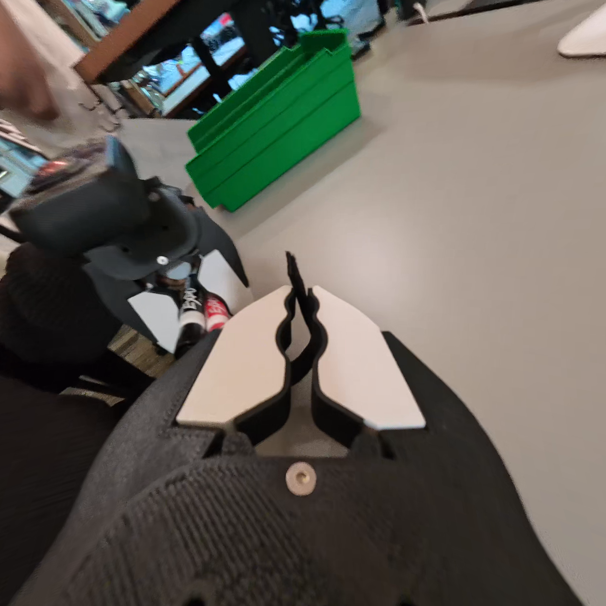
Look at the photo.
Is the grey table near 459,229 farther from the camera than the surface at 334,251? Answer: No.
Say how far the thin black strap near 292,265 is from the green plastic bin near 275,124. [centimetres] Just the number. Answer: 34.4
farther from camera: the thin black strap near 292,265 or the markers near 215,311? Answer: markers
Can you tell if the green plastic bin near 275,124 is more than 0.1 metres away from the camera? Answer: Yes.
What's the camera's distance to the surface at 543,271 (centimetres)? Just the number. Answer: 16.9
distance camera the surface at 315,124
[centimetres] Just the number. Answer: 39.1
